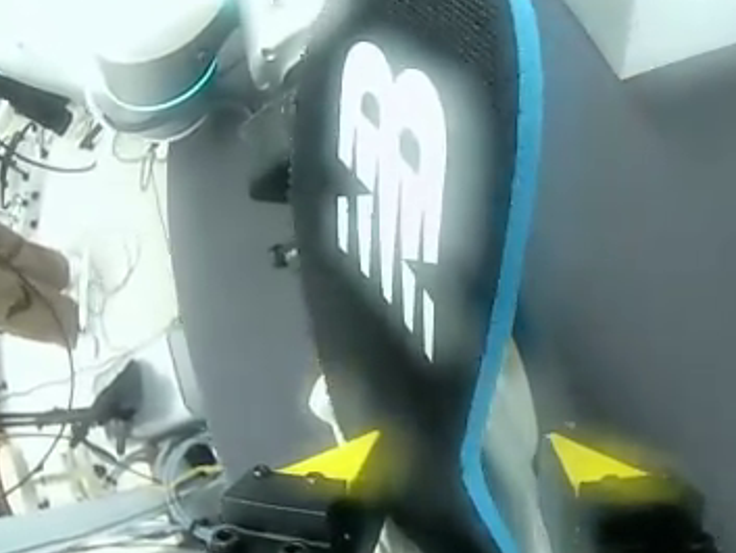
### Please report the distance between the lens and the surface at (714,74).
20.1cm

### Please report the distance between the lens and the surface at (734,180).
19.2cm

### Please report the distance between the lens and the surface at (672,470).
19.0cm

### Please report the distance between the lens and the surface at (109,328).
164.0cm

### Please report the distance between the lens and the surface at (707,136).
20.1cm

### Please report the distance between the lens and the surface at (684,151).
20.8cm

